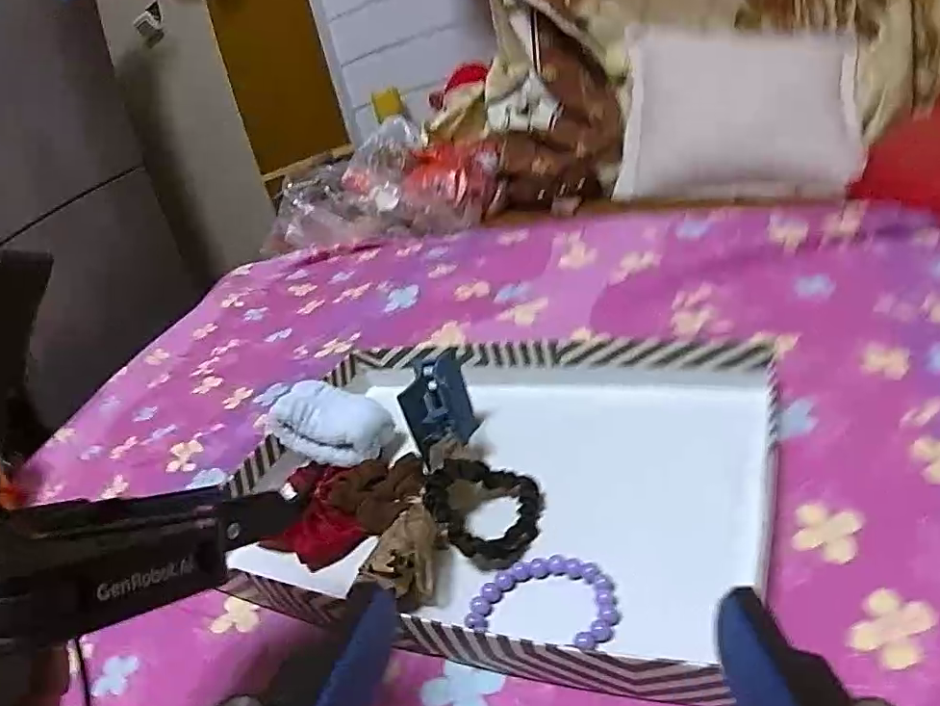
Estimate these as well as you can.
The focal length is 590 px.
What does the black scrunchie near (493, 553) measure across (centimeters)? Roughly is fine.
about 6 centimeters
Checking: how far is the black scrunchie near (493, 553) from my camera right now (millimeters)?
about 290 millimeters
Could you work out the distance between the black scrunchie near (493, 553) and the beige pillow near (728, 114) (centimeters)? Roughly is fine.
about 83 centimeters
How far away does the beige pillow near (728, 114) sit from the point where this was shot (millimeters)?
about 799 millimeters
